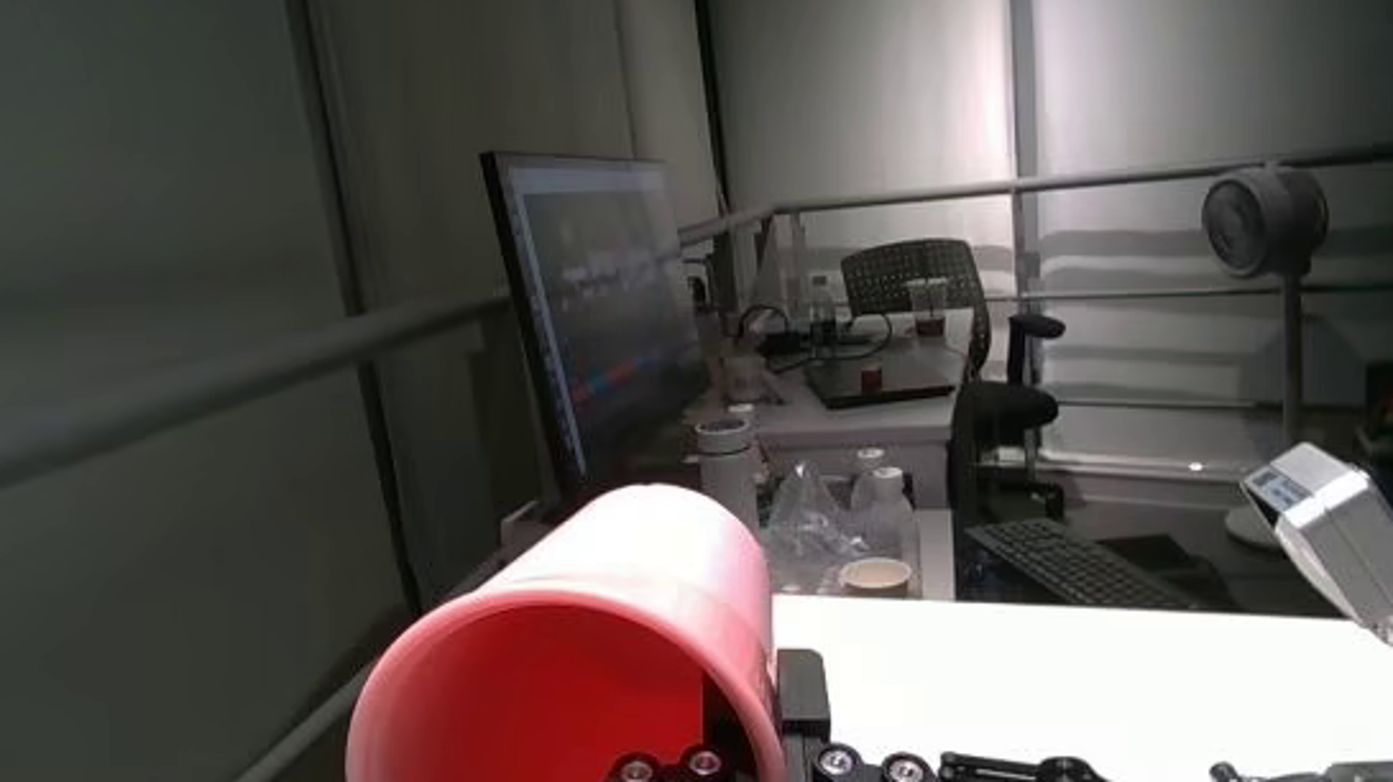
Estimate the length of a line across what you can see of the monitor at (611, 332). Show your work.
Real size: about 36.1 cm
Opposite edges: (572, 160), (638, 449)
Apparent size = sqrt((638 - 572)^2 + (449 - 160)^2) = 296 px
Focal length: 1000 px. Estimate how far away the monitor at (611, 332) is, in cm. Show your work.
Depth = focal length * real size / apparent size = 1000 * 36.1 / 296 = 122.0 cm
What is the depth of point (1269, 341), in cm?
300.4
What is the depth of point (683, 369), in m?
1.495
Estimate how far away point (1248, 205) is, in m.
2.523
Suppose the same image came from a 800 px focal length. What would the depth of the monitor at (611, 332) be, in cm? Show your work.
Depth = focal length * real size / apparent size = 800 * 36.1 / 296 = 97.6 cm
